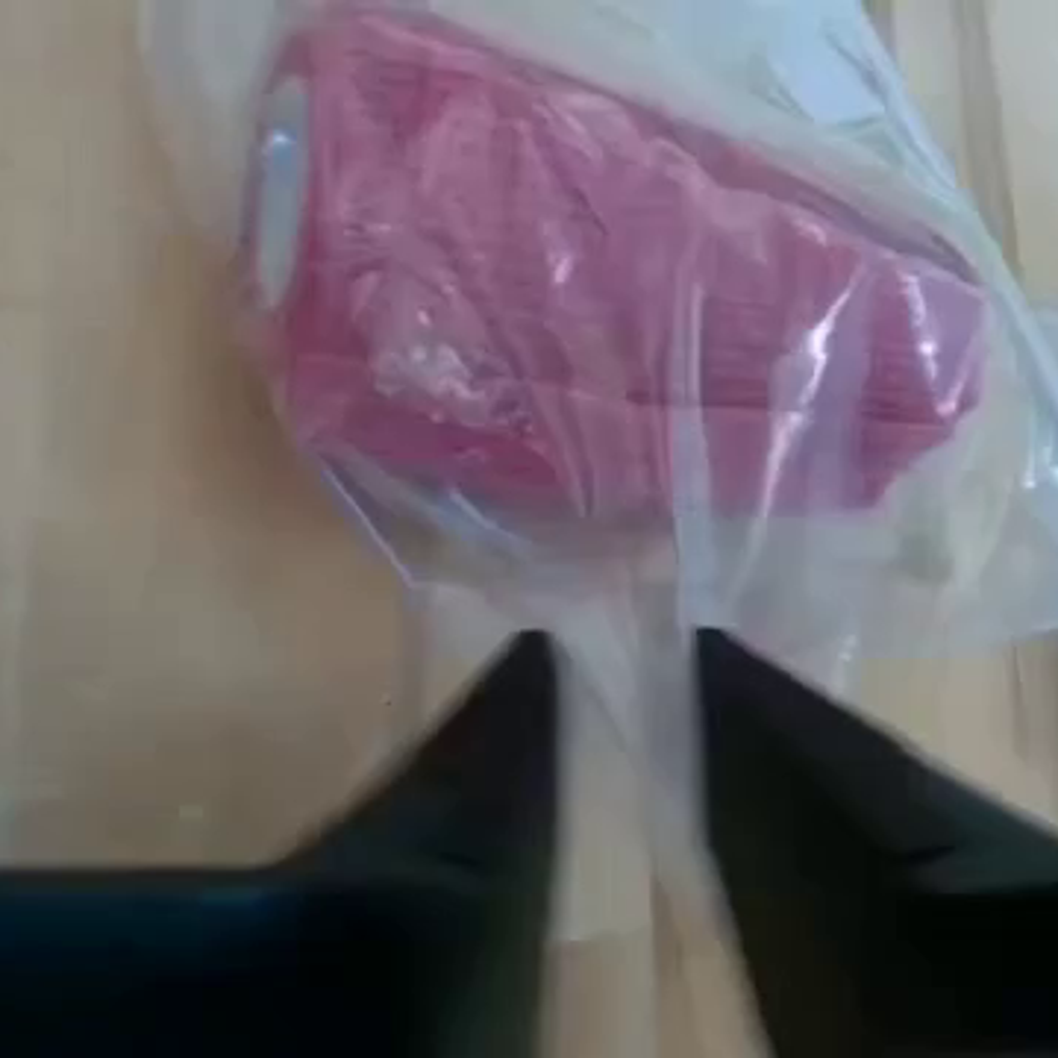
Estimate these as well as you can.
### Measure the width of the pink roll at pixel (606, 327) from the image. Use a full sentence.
The breadth of the pink roll at pixel (606, 327) is about 51 millimeters.

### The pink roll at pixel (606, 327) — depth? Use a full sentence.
From the lens, the pink roll at pixel (606, 327) is about 109 millimeters away.

